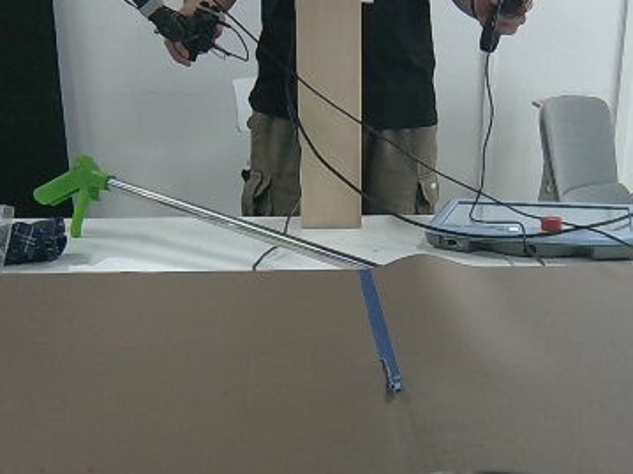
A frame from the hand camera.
Query: If I'm looking through this camera, how far away is the surface at <34, 258>?
A) 36.9 centimetres
B) 52.9 centimetres
C) 108.6 centimetres
D) 75.8 centimetres
Result: C
Query: Estimate the distance from the camera to the surface at <425, 349>.
A) 205.7 centimetres
B) 49.8 centimetres
C) 418.1 centimetres
D) 101.3 centimetres
Result: B
Query: How much is the distance from the surface at <34, 258> to the surface at <60, 256>?
A) 4.0 centimetres
B) 2.8 centimetres
C) 1.9 centimetres
Result: A
Query: Looking at this photo, is the surface at <60, 256> or the surface at <104, 298> farther from where the picture was taken?
A) the surface at <60, 256>
B) the surface at <104, 298>
Result: A
